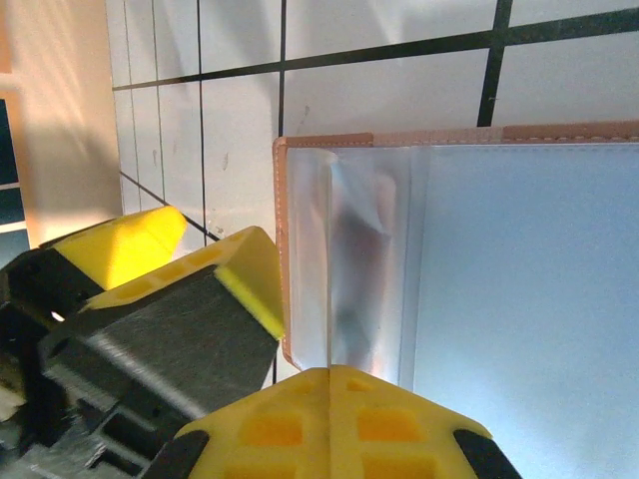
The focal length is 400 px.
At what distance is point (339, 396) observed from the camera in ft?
0.243

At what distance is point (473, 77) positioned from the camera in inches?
3.88

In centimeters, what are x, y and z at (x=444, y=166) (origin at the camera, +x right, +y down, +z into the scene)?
(3.4, -2.1, 10.6)

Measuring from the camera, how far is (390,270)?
12.3 centimetres

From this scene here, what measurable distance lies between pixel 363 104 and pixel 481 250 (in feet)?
0.208

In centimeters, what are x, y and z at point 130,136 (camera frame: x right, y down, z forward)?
(-20.7, -11.8, 42.9)

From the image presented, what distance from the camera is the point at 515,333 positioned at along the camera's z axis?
3.81 inches

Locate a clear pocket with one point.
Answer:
[365,259]

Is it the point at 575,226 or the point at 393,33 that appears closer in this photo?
the point at 575,226

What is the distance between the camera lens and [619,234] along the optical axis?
7.8 centimetres

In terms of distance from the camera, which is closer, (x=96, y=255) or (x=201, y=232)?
(x=96, y=255)

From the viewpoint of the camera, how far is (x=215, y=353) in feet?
0.378

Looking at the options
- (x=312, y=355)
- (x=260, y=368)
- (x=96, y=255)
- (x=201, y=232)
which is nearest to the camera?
(x=260, y=368)

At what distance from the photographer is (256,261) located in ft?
0.434

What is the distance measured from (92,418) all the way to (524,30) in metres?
0.147

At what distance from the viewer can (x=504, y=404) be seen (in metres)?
0.101

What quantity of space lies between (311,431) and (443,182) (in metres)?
0.072

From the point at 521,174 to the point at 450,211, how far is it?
0.065ft
